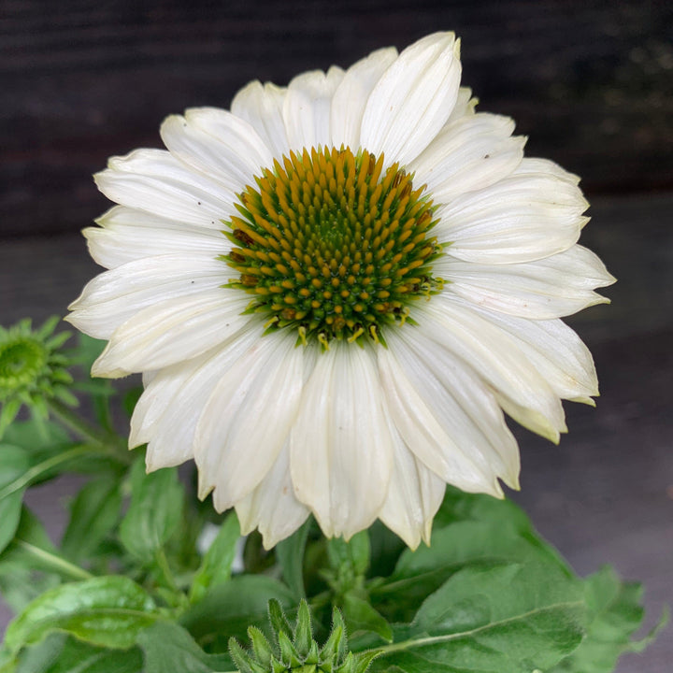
Operator: Give me the width of the white petal at (342, 441), please. Report lengths in cm. Answer in JSON.
Robot: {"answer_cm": 1.6}
Operator: How wide is the green center of cone from the gripper's point of view (cm)? Answer in JSON.
Robot: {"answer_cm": 3.6}
Operator: Taking depth into account, what's the distance between the green center of cone at (333, 245) and the white petal at (342, 441) (cm)? Answer in JSON.
Robot: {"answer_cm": 4.2}
Operator: What's the depth of the green center of cone in this frame (cm)? Answer in JSON.
Robot: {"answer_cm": 18.7}
Operator: Guess how far the white petal at (342, 441) is from the lens. Report lengths in cm. Answer in JSON.
Robot: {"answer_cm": 16.3}
